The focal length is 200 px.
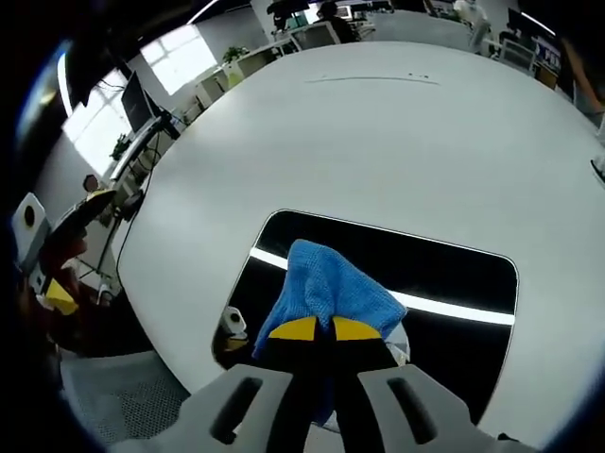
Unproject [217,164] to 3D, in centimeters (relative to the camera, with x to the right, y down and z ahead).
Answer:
(-16.0, -11.0, 29.6)

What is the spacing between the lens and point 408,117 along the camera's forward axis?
0.712 ft

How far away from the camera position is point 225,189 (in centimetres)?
25.0

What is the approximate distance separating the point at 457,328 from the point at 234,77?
416.1 centimetres

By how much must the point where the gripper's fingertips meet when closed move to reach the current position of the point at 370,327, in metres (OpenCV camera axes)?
(0.017, -0.006, -0.040)

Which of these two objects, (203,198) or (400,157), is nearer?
(400,157)

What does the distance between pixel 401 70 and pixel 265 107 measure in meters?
0.33

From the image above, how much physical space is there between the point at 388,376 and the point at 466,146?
0.24 metres

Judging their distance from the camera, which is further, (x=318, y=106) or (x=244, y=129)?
(x=244, y=129)

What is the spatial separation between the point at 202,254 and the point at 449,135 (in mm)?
332

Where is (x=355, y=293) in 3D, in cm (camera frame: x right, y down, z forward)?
(2.5, 3.7, 10.8)

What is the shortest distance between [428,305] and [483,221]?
0.09 meters

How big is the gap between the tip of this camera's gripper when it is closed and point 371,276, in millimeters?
38

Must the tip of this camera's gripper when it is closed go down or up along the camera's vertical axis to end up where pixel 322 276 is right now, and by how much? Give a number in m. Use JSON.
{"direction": "up", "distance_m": 0.028}

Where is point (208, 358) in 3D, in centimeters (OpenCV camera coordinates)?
(-10.0, 12.4, 14.2)

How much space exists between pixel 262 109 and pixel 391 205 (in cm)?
36.3

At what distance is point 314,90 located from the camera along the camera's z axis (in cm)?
34.3

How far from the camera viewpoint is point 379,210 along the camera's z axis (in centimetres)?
16.4

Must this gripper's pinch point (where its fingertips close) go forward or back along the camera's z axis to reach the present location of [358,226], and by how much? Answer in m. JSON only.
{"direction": "forward", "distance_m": 0.031}

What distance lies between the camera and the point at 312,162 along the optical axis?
220 mm

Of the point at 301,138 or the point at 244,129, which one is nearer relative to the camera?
the point at 301,138

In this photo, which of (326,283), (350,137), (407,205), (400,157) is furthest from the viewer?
(350,137)

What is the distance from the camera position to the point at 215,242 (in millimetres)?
207

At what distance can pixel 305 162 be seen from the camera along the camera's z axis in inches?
8.80

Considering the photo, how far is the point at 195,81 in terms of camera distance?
9.449 ft

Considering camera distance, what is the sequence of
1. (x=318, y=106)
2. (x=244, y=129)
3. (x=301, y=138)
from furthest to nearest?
1. (x=244, y=129)
2. (x=318, y=106)
3. (x=301, y=138)

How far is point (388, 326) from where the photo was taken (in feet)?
0.31
